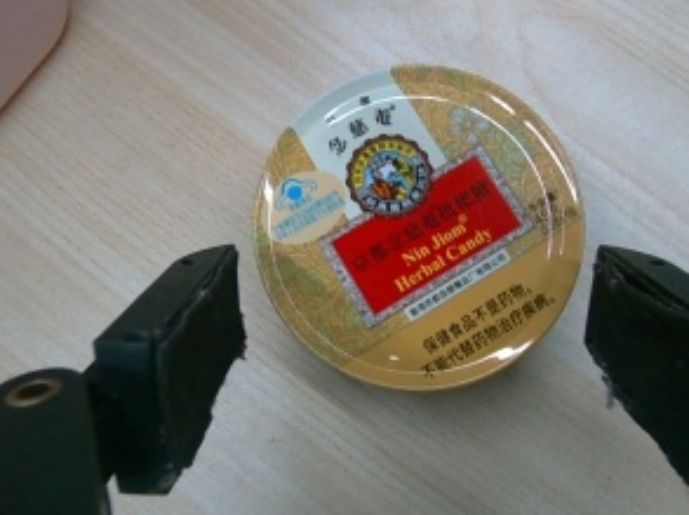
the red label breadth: 1.4 cm
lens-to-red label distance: 10.7 cm
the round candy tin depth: 10.8 cm
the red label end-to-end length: 3.6 cm
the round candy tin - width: 6.8 cm
